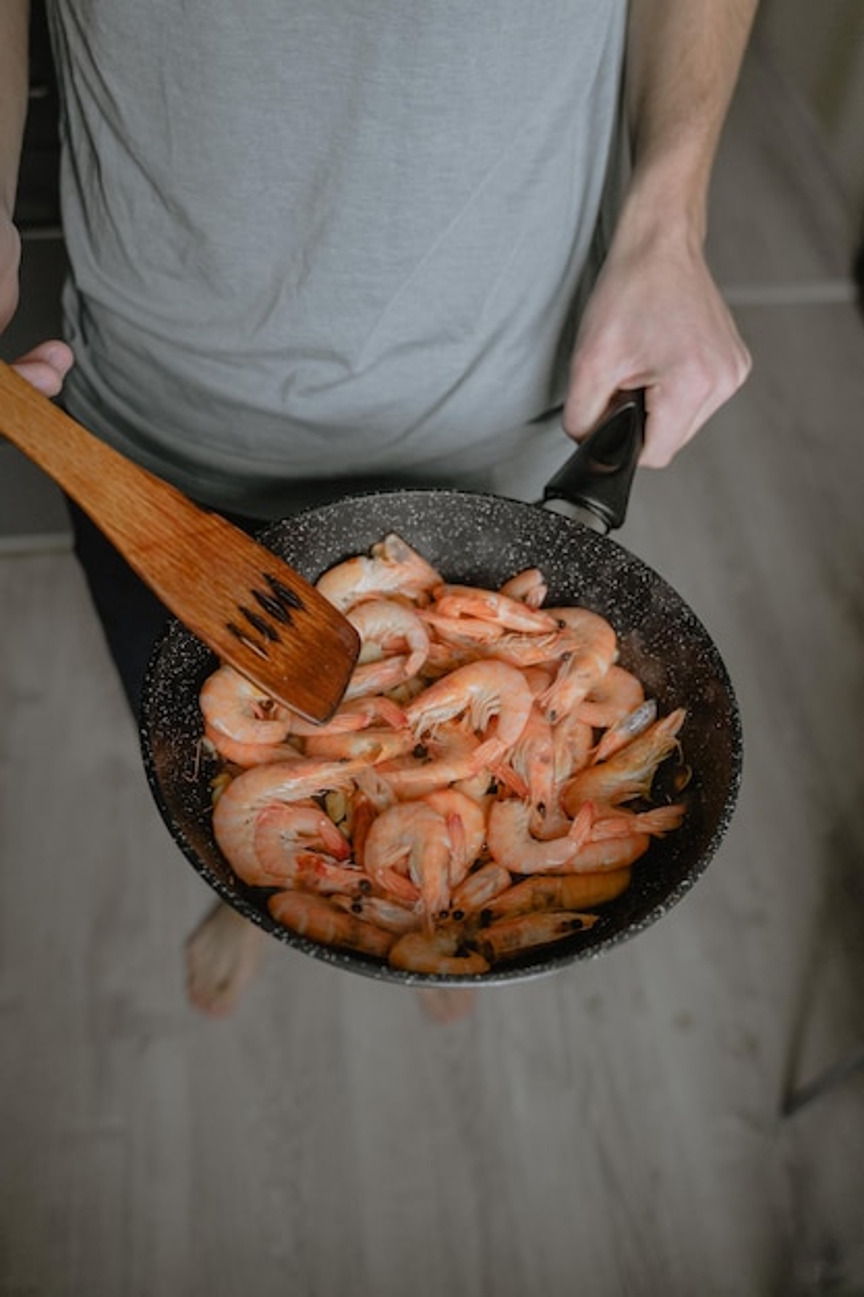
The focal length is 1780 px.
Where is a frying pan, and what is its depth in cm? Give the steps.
Pixel: (490, 560)
Edges: (141, 742), (705, 630)
Apparent size = √((705 - 141)² + (742 - 630)²) = 575 px
True size ≈ 27.7 cm
Distance = focal length · true size / apparent size = 1780 · 27.7 / 575 = 85.7 cm
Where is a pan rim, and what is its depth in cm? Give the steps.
Pixel: (512, 968)
Edges: (144, 695), (736, 802)
Apparent size = √((736 - 144)² + (802 - 695)²) = 602 px
True size ≈ 25.7 cm
Distance = focal length · true size / apparent size = 1780 · 25.7 / 602 = 76.0 cm
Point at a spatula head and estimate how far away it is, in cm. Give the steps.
Pixel: (257, 614)
Edges: (154, 529), (344, 690)
Apparent size = √((344 - 154)² + (690 - 529)²) = 249 px
True size ≈ 11.1 cm
Distance = focal length · true size / apparent size = 1780 · 11.1 / 249 = 79.3 cm
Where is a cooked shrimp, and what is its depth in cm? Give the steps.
Pixel: (268, 794)
Edges: (216, 838), (361, 761)
Apparent size = √((361 - 216)² + (838 - 761)²) = 164 px
True size ≈ 7.5 cm
Distance = focal length · true size / apparent size = 1780 · 7.5 / 164 = 81.4 cm
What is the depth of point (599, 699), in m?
0.87
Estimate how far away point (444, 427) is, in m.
0.94
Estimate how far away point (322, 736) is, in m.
0.83
